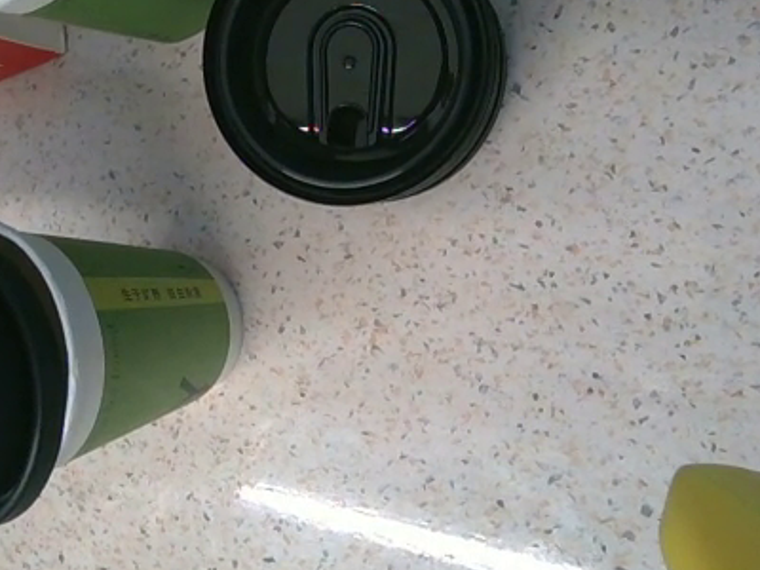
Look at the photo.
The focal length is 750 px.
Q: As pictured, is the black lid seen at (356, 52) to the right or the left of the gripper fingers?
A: Right
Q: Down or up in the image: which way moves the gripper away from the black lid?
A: Down
